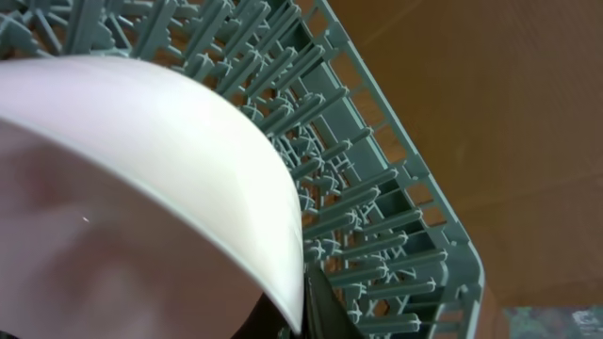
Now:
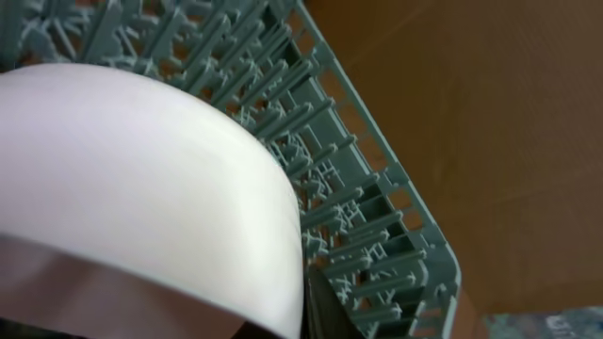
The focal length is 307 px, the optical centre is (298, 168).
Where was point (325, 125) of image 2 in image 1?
[340, 115]
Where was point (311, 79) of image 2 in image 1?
[323, 64]
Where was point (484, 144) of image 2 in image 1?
[513, 130]
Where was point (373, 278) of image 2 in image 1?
[389, 277]
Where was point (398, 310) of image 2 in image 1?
[416, 322]
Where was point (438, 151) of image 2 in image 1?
[461, 137]
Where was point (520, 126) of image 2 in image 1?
[555, 110]
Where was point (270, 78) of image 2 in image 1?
[279, 66]
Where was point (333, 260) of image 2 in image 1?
[347, 261]
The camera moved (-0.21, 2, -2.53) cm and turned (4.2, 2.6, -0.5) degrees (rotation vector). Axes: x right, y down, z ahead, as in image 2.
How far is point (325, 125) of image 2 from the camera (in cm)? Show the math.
In image 1: (340, 115)
Lens distortion: small
Corrected for the turn = (340, 115) rotated by (-4.2, -2.6, 0.5) degrees = (326, 138)
Shift in y = 138 - 125 = 13 px
Pixels from centre = 138 - 168 = -30 px
Depth = (focal length × move down - pixels from centre × move ahead) / shift = (307 × 2 - (-30) × (-2.53)) / 13 = (614 - 75.9) / 13 = 538.1 / 13 = 41.4 cm
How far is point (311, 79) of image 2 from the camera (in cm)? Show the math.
In image 1: (323, 64)
Lens distortion: small
Corrected for the turn = (323, 64) rotated by (-4.2, -2.6, 0.5) degrees = (309, 89)
Shift in y = 89 - 79 = 10 px
Pixels from centre = 89 - 168 = -79 px
Depth = (focal length × move down - pixels from centre × move ahead) / shift = (307 × 2 - (-79) × (-2.53)) / 10 = (614 - 199.87) / 10 = 414.13 / 10 = 41.4 cm
